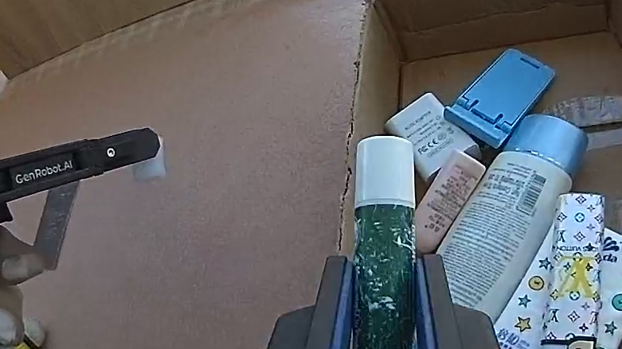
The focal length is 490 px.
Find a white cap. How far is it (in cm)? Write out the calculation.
Location: (386, 160)
Edge pixels: (355, 172), (413, 172)
Span in the image = 413 - 355 = 58 px
Real span: about 1.5 cm
Distance from the camera = focal length * real span / span in the image = 490 * 1.5 / 58 = 12.7 cm
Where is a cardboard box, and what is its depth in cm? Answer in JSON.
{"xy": [580, 13], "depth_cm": 30.5}
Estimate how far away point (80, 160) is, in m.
0.19
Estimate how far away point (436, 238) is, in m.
0.24
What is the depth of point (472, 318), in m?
0.10
